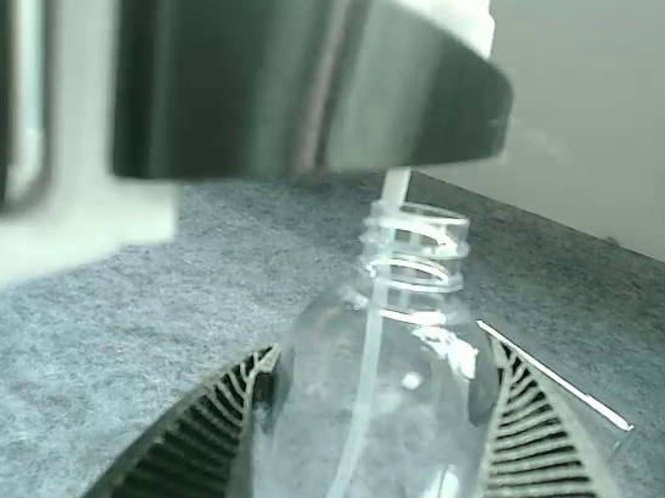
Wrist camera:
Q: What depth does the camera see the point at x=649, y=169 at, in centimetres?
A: 40.0
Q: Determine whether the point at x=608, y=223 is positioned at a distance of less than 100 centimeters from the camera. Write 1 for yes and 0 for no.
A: 1
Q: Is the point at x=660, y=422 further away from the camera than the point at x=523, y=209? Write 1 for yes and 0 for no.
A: 0
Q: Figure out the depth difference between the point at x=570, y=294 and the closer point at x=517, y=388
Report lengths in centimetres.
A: 27.2
